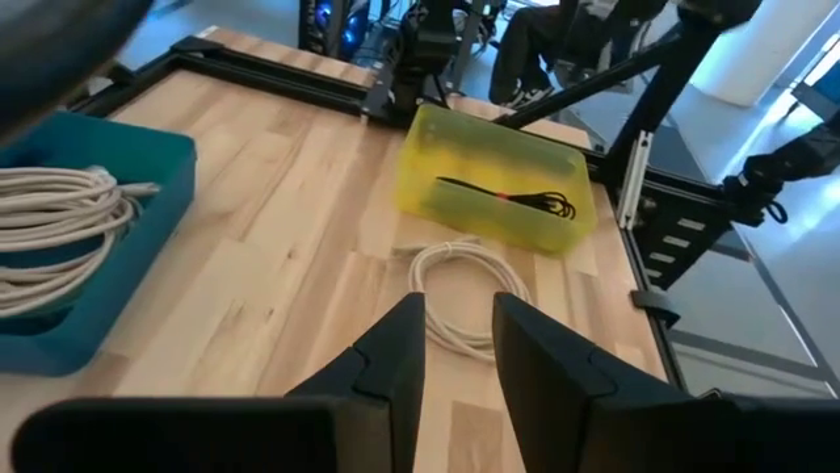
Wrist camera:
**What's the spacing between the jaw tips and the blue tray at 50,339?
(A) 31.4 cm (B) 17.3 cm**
A

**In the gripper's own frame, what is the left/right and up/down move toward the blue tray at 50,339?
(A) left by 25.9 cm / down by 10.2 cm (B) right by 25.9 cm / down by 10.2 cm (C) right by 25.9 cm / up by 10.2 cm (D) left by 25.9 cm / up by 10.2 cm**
A

